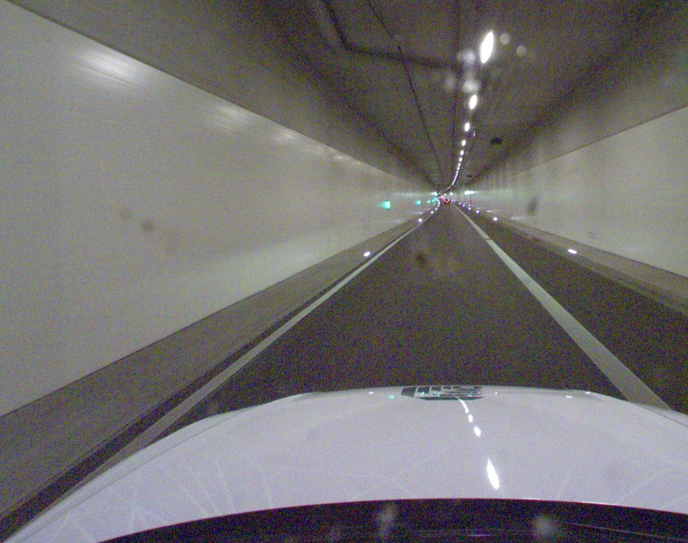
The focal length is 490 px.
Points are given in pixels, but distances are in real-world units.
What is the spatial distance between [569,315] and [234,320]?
4323 mm

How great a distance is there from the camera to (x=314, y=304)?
25.7ft

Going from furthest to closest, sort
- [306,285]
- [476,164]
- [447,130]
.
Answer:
1. [476,164]
2. [447,130]
3. [306,285]

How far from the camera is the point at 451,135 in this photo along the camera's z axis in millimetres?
24923

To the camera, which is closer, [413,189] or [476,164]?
[413,189]

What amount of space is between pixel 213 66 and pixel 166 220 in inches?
97.8

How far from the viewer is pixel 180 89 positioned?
634cm

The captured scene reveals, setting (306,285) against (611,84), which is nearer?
(306,285)

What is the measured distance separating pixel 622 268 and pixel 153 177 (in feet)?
28.8

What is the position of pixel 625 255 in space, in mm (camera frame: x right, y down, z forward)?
(6764, -315, 11008)

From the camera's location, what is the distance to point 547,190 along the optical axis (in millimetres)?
19685

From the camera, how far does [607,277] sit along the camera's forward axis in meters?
8.92

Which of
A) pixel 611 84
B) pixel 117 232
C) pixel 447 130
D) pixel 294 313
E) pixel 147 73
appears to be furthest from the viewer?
pixel 447 130

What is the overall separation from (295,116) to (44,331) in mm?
7348

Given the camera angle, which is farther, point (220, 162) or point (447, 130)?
point (447, 130)

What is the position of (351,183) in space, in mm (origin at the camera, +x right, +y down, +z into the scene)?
(299, -2918, 16583)

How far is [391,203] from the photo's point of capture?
2768cm

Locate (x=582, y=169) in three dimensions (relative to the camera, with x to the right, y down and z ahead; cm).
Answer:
(744, -307, 1422)

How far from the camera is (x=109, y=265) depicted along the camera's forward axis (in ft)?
17.2

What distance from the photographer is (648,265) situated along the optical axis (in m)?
9.68

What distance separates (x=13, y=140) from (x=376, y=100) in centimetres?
1343

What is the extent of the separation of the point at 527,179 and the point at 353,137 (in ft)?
40.5

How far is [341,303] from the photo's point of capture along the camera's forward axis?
7.77 meters
